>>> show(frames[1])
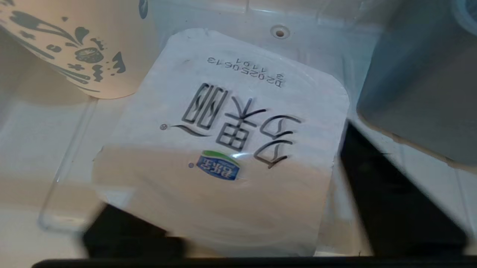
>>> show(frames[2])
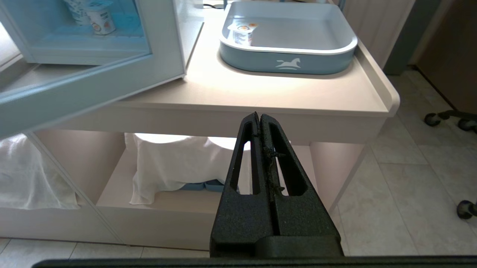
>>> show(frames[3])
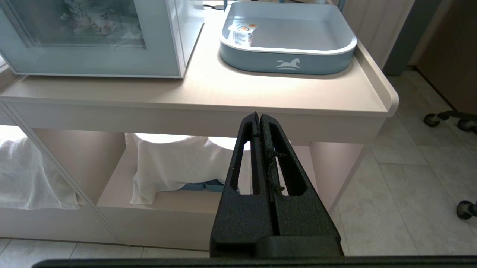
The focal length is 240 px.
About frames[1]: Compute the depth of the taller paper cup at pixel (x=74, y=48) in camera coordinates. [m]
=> about 0.100 m
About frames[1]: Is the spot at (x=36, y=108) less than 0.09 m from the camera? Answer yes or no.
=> no
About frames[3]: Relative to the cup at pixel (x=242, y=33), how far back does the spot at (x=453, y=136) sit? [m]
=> about 1.036 m
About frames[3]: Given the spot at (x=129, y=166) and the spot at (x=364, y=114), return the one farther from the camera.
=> the spot at (x=129, y=166)
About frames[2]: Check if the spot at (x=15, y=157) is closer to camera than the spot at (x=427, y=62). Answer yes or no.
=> yes
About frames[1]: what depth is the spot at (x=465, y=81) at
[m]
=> about 0.090 m
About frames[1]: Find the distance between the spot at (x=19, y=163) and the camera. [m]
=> about 0.120 m
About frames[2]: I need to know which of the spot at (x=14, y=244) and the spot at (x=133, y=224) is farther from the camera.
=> the spot at (x=14, y=244)
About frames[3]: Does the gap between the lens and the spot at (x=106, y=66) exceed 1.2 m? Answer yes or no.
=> no
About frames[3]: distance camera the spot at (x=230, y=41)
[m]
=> about 0.567 m
